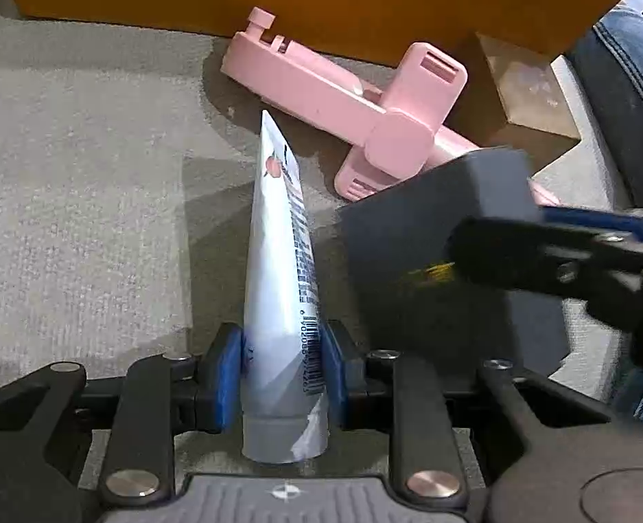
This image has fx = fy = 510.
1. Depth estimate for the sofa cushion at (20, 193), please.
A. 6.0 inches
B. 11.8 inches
A
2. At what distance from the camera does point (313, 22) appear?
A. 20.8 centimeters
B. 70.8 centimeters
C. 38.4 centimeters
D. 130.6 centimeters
A
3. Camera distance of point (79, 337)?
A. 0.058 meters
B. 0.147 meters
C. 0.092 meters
B
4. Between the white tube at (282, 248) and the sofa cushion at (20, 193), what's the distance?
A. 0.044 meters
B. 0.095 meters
B
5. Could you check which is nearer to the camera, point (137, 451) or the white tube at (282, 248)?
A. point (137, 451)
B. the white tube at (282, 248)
A
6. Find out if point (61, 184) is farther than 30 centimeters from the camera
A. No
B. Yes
A
